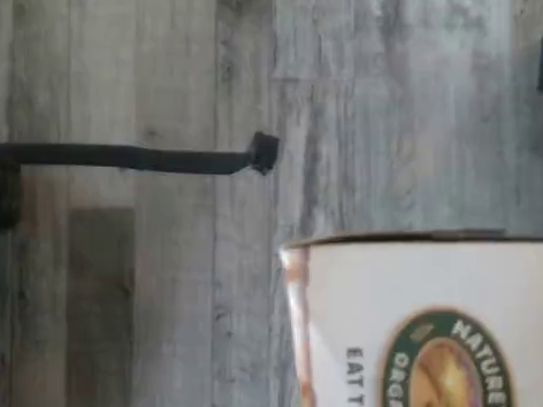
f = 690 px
| depth reading for the spot at pixel (x=444, y=177) | 58cm. |
| the spot at pixel (x=267, y=36) depth | 59cm. |
| the spot at pixel (x=41, y=305) range from camera | 59cm. |
| sensor-to-spot at pixel (x=208, y=121) distance | 59cm. |
